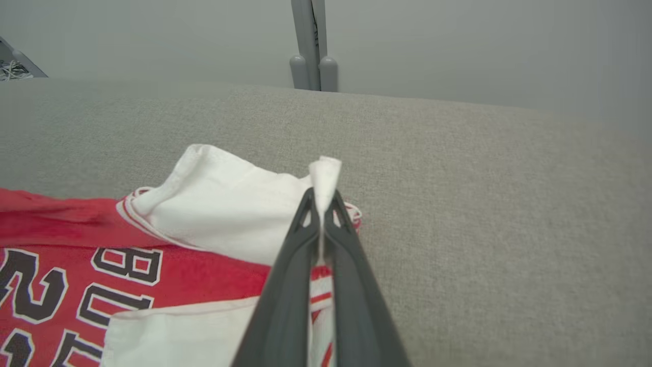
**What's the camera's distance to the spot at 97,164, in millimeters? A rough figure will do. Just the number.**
238

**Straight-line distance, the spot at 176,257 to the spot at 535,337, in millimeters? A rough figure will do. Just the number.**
241

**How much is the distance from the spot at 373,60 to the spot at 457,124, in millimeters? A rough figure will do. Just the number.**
327

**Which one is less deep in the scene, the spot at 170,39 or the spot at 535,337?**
spot at 535,337

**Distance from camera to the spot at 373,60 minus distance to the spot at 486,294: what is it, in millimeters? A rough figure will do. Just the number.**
355

